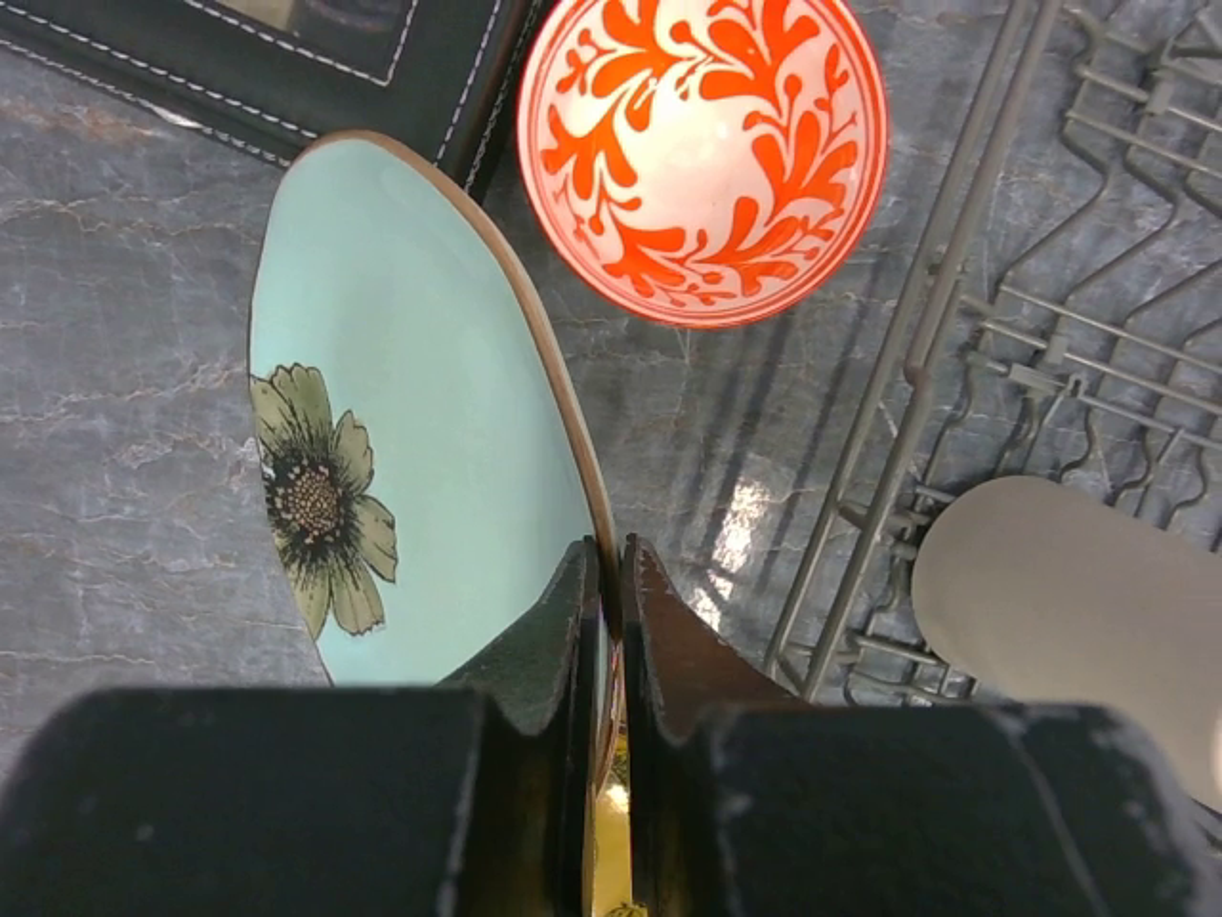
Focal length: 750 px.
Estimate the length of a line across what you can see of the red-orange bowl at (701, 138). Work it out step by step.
Actual size ≈ 11.3 cm
Edge pixels: (522, 164), (884, 164)
Size in the image = 884 - 522 = 362 px
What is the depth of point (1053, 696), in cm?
24.2
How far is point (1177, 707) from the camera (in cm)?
19.7
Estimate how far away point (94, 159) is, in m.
0.262
